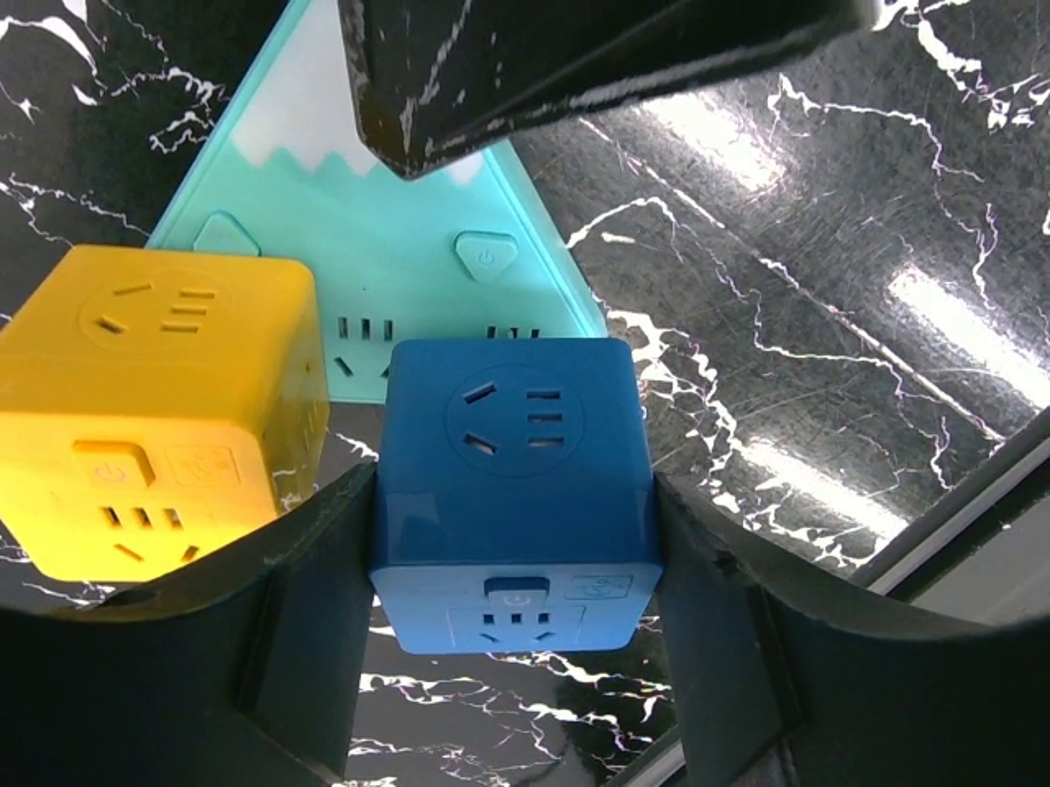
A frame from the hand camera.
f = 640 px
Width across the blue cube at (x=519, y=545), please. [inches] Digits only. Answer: 2.2
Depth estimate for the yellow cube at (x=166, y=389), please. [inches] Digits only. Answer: 4.9
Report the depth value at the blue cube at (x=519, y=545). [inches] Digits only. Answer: 4.8
